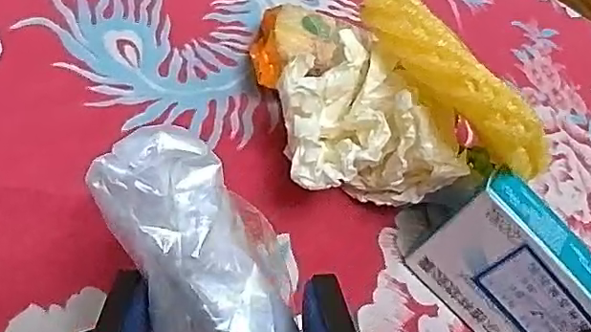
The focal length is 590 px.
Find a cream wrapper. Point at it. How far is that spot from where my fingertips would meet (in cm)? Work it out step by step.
Where the fingertips would meet: at (231, 290), depth ≈ 13.1 cm
Cream wrapper: at (359, 131), depth ≈ 18.8 cm
Ahead = object depth - fingertip depth = 18.8 - 13.1 = 5.7 cm
Right of the fingertips ≈ 4.1 cm
Down from the fingertips ≈ -3.6 cm
Distance = √(ahead² + right² + down²) = √(5.7² + 4.1² + (-3.6)²) = 7.9 cm
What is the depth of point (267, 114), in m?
0.229
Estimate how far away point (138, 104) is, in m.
0.210
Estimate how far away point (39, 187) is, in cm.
17.7
